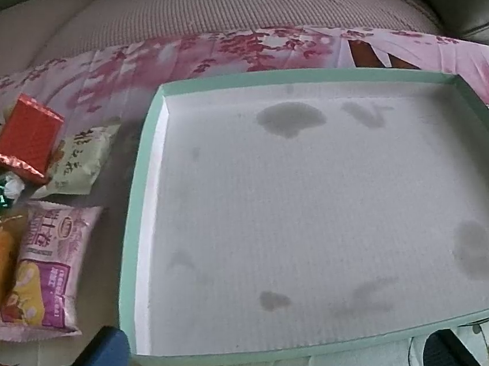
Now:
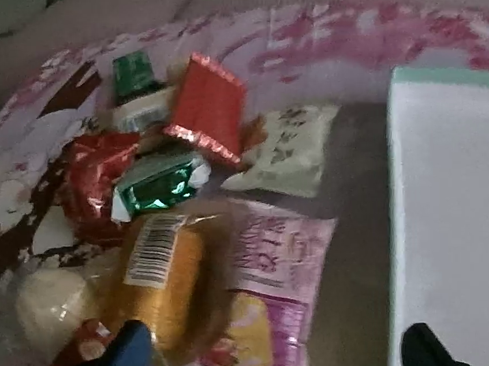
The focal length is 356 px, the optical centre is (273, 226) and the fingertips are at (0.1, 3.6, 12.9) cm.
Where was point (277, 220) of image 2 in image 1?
[54, 211]
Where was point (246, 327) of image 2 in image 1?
[25, 285]
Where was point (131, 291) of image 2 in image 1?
out of view
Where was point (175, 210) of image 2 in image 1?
out of view
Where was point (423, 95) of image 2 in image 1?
[183, 104]
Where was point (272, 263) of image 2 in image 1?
[46, 240]
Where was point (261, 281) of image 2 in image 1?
[37, 252]
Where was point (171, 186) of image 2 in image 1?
out of view
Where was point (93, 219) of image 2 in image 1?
out of view
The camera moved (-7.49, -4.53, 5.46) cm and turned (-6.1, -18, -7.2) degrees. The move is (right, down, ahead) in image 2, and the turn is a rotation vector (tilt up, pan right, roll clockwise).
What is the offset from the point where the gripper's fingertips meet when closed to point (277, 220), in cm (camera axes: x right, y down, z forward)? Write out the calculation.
Same point in image 1: (54, 211)
Lens distortion: too large to triangulate
Depth ≈ 18.6 cm
Right of the camera = (x − centre x) × depth ÷ focal length = (277 − 273) × 18.6 ÷ 356 = 0.2 cm
Down from the camera = (y − centre y) × depth ÷ focal length = (220 − 226) × 18.6 ÷ 356 = -0.3 cm
From the fingertips = (right, down, depth) − fingertips = (0.2, -0.3, 18.6) − (0.1, 3.6, 12.9) = (0.1, -3.9, 5.7) cm
Between the fingers? no
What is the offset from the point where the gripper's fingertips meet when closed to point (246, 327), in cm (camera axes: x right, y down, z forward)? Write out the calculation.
Same point in image 1: (25, 285)
Lens distortion: noticeable, but triangulation still works here
Corrected for the turn = (25, 285) rotated by (6.1, 18, 7.2) degrees = (164, 220)
Parallax in y = 220 − 327 = -107 px
Pixels from centre = 220 − 226 = -6 px
Depth = (focal length × move down − pixels from centre × move ahead) ÷ parallax = (356 × (-4.53) − (-6) × 5.46) ÷ (-107) = (-1612.68 − (-32.76)) ÷ (-107) = -1579.92 ÷ (-107) = 14.8 cm
Right of the camera = (x − centre x) × depth ÷ focal length = (246 − 273) × 14.8 ÷ 356 = -1.1 cm
Down from the camera = (y − centre y) × depth ÷ focal length = (327 − 226) × 14.8 ÷ 356 = 4.2 cm
From the fingertips = (right, down, depth) − fingertips = (-1.1, 4.2, 14.8) − (0.1, 3.6, 12.9) = (-1.2, 0.6, 1.9) cm
Between the fingers? no
